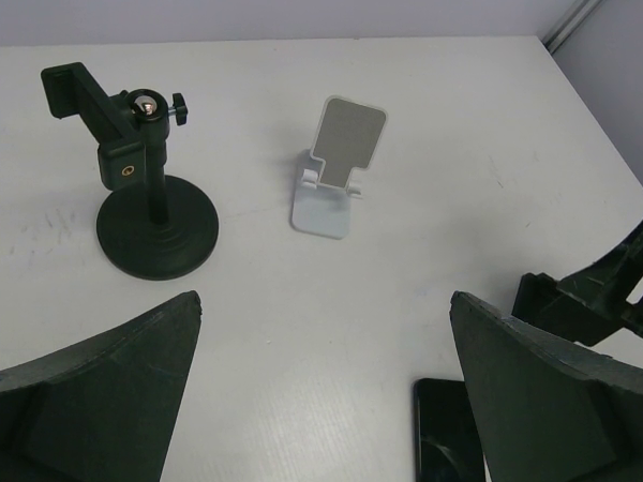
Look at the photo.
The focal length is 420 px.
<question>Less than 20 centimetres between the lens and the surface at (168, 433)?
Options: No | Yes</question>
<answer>Yes</answer>
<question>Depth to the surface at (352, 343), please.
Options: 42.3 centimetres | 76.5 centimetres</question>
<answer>42.3 centimetres</answer>
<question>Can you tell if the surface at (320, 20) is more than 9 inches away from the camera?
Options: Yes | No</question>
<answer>Yes</answer>
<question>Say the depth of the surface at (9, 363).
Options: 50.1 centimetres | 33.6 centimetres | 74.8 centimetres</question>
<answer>33.6 centimetres</answer>
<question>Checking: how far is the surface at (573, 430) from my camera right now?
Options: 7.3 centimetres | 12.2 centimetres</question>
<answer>7.3 centimetres</answer>
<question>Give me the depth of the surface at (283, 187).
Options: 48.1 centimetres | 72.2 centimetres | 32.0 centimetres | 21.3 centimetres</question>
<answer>48.1 centimetres</answer>
